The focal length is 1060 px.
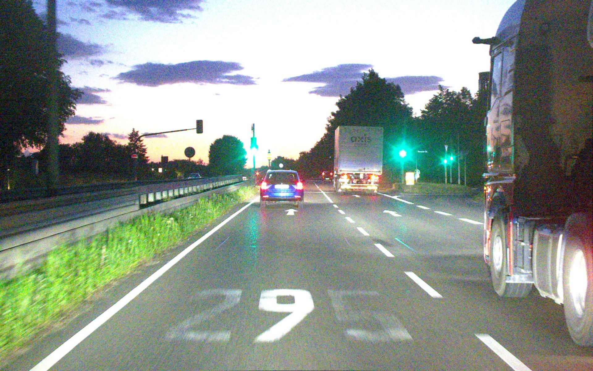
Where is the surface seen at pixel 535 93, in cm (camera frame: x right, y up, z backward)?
(256, 93, -1128)

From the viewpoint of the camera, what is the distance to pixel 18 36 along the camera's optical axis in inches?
2250

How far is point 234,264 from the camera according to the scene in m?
16.9

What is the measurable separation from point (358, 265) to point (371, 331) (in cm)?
701

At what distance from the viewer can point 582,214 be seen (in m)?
11.4

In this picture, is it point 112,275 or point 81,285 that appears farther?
point 112,275

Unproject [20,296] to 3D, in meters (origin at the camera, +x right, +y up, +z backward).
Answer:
(-2.44, -1.01, -9.40)

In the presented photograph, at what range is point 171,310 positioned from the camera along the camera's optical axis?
1142 centimetres

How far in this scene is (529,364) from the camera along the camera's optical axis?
27.6 ft

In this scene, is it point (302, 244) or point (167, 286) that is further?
point (302, 244)

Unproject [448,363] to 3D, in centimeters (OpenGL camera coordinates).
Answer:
(123, -144, -845)

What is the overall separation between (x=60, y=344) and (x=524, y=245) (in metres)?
5.16

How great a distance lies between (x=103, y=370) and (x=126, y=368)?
0.66 feet

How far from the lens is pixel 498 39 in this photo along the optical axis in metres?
12.8

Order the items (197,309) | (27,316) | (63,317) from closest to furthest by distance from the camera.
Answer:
(27,316) → (63,317) → (197,309)

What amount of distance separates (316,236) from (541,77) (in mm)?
13245

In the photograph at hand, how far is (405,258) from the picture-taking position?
1824 centimetres

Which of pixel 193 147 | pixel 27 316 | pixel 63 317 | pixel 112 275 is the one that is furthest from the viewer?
pixel 193 147

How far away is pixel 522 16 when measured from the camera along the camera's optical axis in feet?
41.3

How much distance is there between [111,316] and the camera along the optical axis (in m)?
10.9

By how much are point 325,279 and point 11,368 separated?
7276 mm

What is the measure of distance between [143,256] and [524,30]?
6686mm
